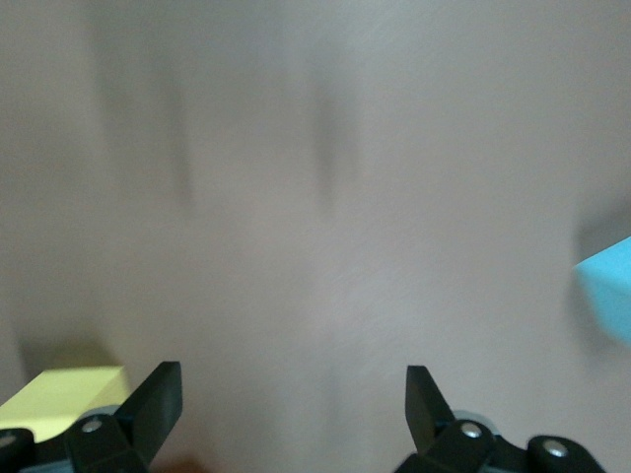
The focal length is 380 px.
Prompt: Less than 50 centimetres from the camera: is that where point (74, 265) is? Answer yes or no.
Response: Yes

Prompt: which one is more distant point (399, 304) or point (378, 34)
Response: point (399, 304)

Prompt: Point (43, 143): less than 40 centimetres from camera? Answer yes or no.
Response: Yes

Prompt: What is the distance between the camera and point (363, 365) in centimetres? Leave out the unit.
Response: 29.4

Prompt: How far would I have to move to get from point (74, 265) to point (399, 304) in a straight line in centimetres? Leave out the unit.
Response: 23.8

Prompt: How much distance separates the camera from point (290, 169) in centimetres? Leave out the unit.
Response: 26.0

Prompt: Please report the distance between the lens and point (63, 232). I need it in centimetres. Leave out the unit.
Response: 26.6

